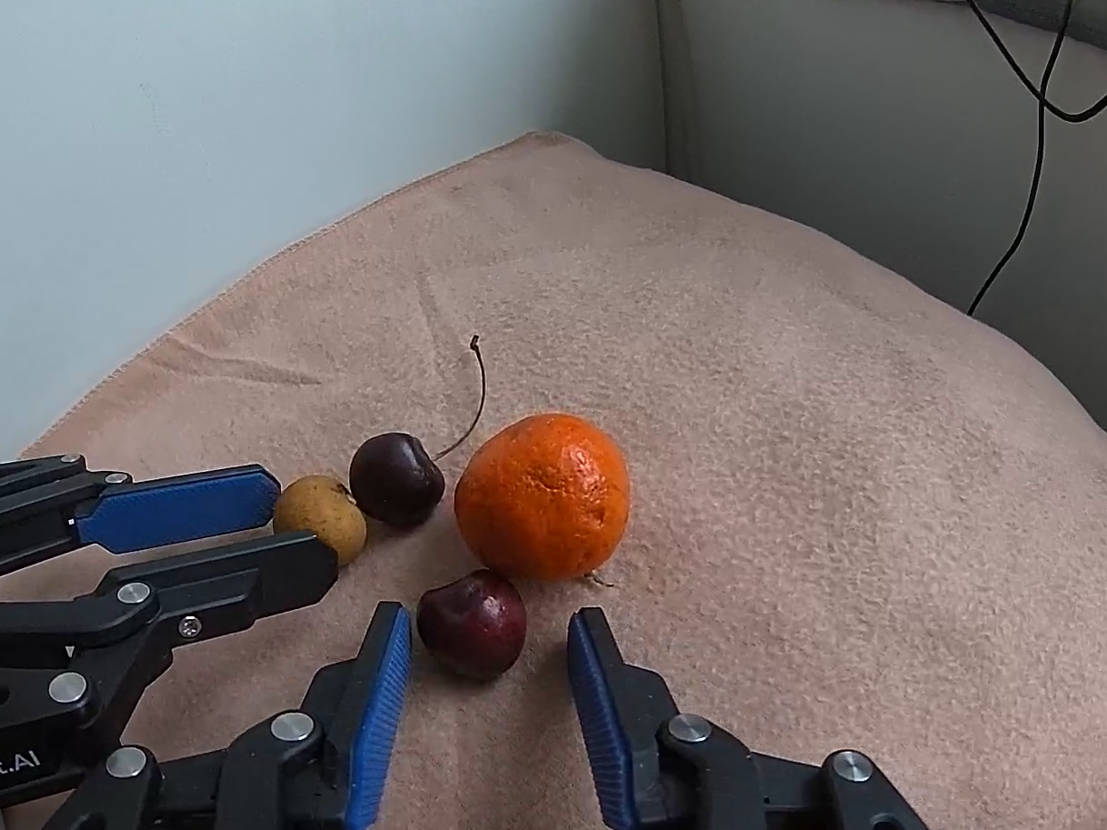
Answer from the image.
Teleop here, how wide is the stemless cherry at pixel (473, 625) so I can set the jaws? Answer in mm.
23 millimetres.
the depth at the stemless cherry at pixel (473, 625)? Answer in mm.
114 millimetres.
